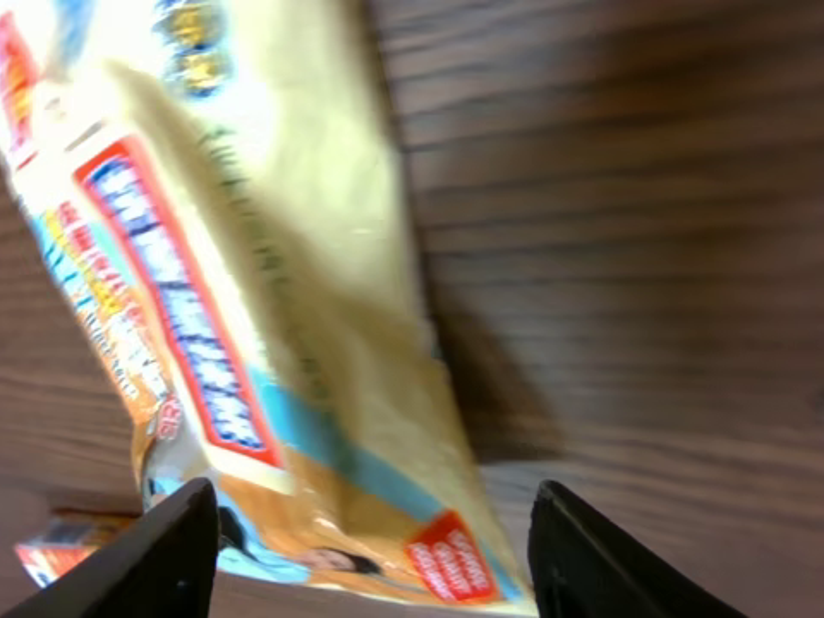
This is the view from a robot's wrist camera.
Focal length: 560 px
The distance between the lens and the packet seen at (182, 112) is twelve centimetres.
Laterally, the packet seen at (182, 112) lies away from the gripper tips by four centimetres left.
In this camera frame, the fingers aim at the packet seen at (182, 112) once they move up.
